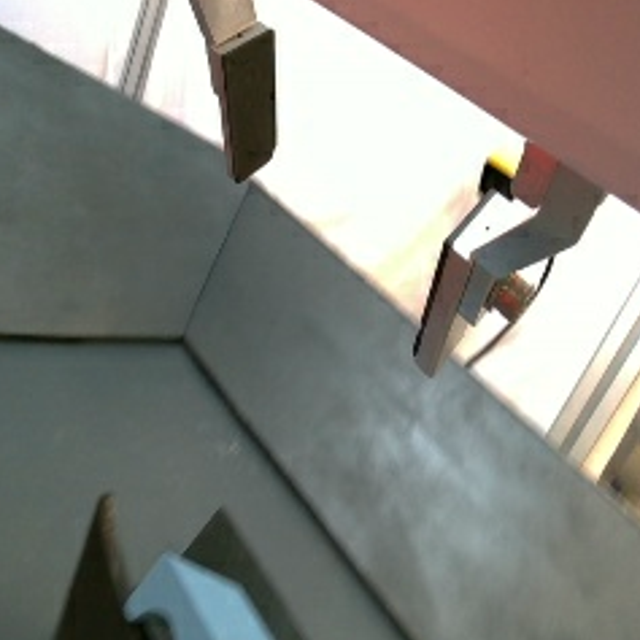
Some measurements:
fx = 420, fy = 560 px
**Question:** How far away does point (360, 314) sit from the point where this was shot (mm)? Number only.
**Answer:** 498

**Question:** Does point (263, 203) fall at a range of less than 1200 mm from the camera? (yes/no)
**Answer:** yes

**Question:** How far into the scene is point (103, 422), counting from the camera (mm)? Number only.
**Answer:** 338

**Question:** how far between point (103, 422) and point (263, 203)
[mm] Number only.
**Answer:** 332

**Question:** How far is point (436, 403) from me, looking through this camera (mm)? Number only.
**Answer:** 440

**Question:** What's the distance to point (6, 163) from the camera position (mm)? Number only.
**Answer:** 349

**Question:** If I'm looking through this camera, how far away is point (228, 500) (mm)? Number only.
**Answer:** 353

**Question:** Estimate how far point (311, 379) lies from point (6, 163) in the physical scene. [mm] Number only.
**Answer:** 316

